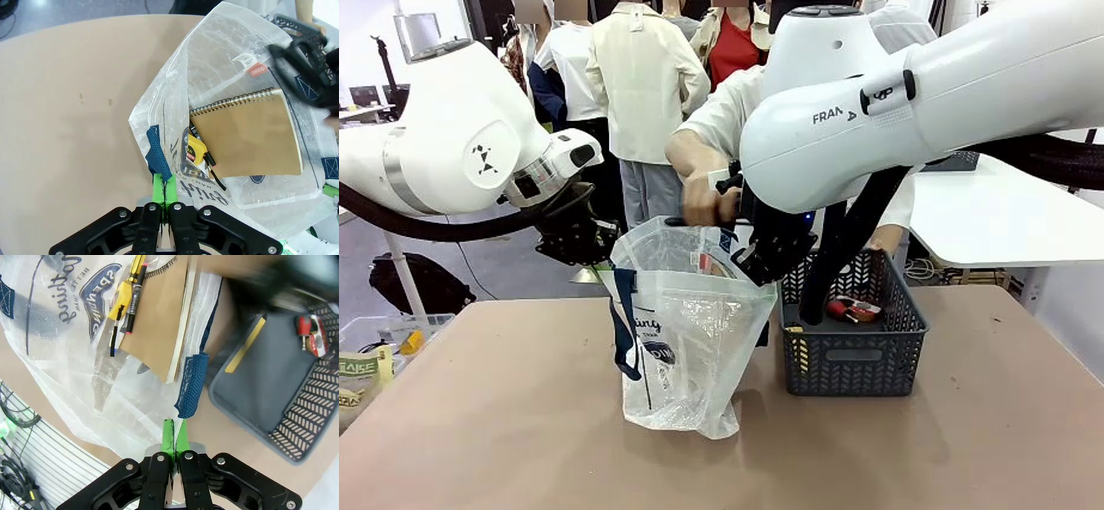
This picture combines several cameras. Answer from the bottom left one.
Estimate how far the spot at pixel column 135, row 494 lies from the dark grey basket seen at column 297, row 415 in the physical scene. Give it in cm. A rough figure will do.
37
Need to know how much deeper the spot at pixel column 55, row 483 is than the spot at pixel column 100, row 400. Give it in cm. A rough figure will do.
22
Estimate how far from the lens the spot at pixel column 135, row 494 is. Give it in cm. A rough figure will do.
10
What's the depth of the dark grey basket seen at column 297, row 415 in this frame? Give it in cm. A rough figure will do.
33
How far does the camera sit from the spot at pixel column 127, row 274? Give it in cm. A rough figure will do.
29
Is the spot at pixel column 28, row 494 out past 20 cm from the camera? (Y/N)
Y
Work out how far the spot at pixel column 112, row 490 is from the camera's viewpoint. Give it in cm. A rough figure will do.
8
